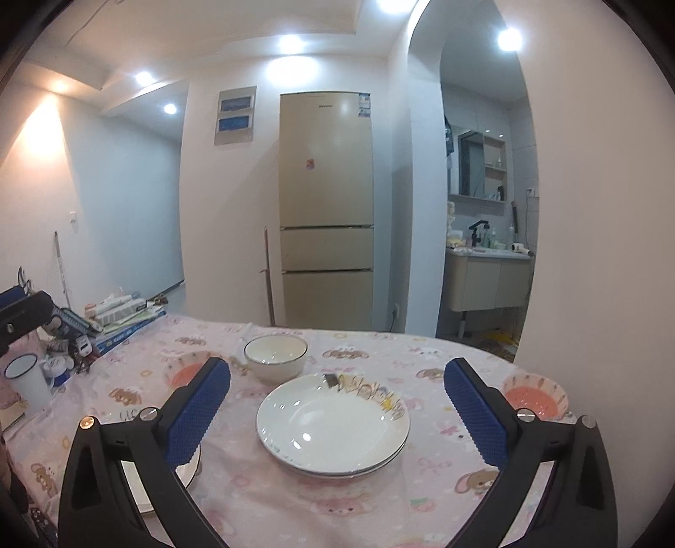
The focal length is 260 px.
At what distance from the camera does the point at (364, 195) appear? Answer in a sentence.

Measured from the camera, the point at (364, 195) is 1.35 m away.

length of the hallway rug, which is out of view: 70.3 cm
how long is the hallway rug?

the hallway rug is 70.3 cm long.

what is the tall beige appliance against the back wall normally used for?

it's normally used for keeping food and drinks cold.

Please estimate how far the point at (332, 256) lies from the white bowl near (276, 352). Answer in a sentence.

The distance of the point at (332, 256) from the white bowl near (276, 352) is about 0.99 m.

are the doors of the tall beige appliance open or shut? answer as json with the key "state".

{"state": "shut"}

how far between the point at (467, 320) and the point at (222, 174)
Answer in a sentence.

The distance from the point at (467, 320) to the point at (222, 174) is 2.38 m.

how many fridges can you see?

there is one fridge.

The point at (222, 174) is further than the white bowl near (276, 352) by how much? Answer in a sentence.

The distance from the camera to the point at (222, 174) exceeds that to the white bowl near (276, 352) by 1.20 m.

